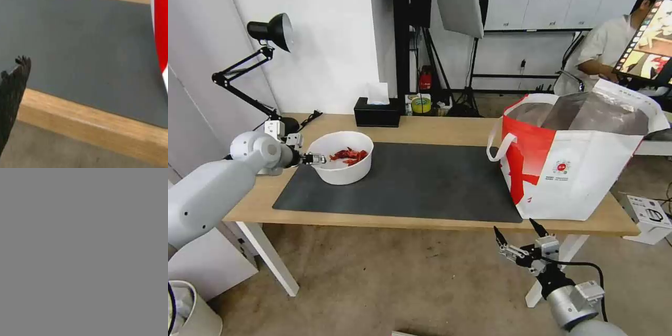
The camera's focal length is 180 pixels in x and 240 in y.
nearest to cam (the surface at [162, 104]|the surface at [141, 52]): The surface at [162, 104].
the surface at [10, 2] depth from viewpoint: 49.2 cm.
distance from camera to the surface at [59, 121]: 21.8 cm.
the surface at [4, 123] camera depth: 10.1 cm.
